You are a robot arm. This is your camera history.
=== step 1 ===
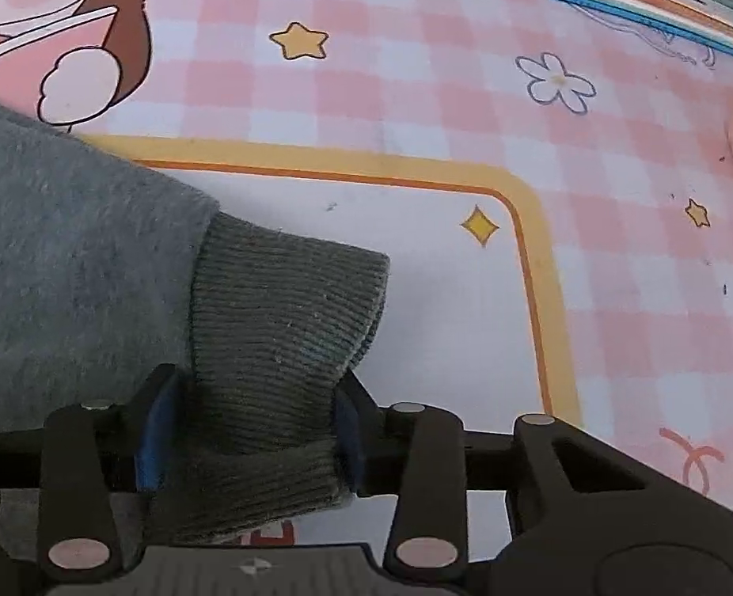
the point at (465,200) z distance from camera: 22 centimeters
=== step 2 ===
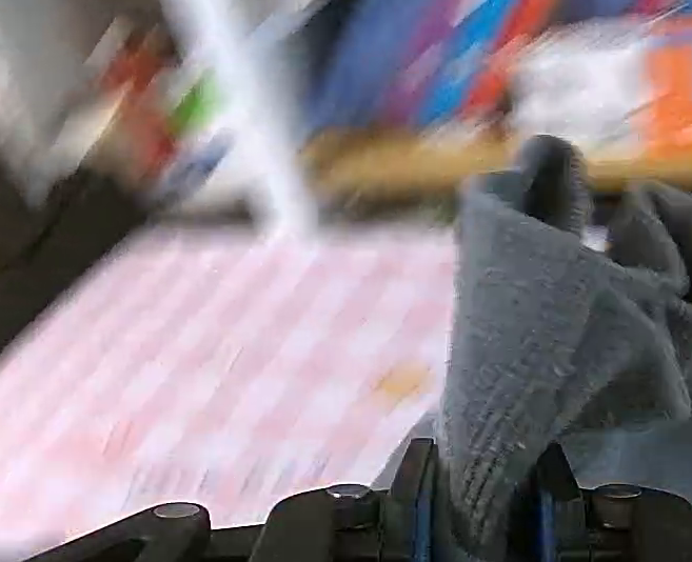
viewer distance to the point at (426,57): 59 centimeters
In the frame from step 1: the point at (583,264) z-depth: 22 centimeters
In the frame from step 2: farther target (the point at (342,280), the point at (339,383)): the point at (342,280)
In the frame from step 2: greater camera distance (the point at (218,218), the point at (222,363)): the point at (218,218)
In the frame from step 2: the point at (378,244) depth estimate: 59 centimeters
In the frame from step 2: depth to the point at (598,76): 47 centimeters
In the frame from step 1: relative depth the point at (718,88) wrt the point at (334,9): 6 centimeters
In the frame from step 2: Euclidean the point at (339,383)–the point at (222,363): 10 centimeters
